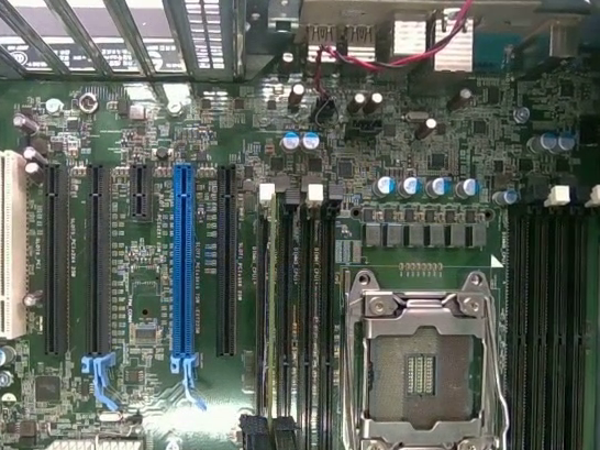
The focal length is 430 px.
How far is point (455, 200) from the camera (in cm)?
21.3
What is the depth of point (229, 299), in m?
0.209
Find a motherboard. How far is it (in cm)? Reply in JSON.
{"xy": [193, 261], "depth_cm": 21.0}
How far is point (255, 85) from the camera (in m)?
0.211
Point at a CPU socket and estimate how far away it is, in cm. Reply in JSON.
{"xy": [422, 398], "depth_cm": 21.1}
